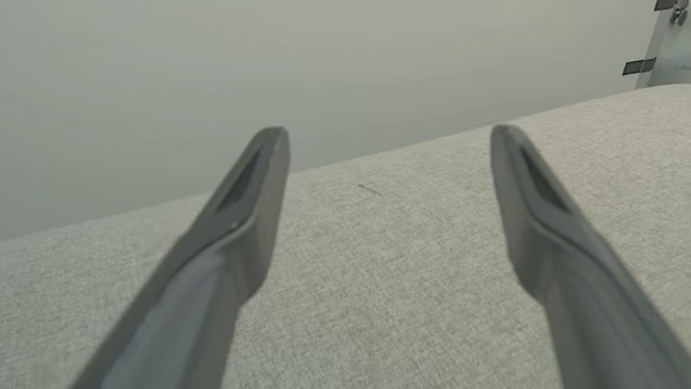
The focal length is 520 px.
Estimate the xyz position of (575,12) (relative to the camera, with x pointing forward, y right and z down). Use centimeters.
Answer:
(59.5, 28.4, -22.3)

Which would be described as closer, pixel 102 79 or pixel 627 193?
pixel 627 193

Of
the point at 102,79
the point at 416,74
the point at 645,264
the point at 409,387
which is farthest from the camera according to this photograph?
the point at 416,74

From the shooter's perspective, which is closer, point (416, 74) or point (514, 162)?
point (514, 162)

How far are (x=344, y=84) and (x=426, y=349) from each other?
36.6cm

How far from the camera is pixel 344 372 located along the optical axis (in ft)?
0.649

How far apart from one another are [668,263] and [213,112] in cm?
38.9

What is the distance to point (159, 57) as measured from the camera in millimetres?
440

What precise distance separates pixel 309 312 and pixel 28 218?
38.0cm

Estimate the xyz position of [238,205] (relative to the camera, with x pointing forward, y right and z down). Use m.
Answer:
(0.084, -0.017, 0.001)

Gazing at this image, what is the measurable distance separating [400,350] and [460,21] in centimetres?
42.6

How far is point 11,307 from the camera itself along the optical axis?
224 millimetres

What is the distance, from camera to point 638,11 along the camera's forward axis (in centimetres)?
63.5

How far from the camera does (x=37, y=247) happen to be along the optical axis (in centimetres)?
27.0

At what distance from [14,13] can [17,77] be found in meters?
0.053

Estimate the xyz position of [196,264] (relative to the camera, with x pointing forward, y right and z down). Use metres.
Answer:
(0.074, -0.020, 0.009)

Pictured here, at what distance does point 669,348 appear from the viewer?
0.218ft

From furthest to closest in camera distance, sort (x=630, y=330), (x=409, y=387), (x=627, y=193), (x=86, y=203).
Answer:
1. (x=86, y=203)
2. (x=627, y=193)
3. (x=409, y=387)
4. (x=630, y=330)

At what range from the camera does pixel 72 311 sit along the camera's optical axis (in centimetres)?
22.2

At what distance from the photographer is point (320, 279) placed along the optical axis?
23.7cm

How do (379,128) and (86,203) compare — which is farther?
(379,128)

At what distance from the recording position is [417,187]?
12.24 inches

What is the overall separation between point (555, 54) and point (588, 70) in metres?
0.074
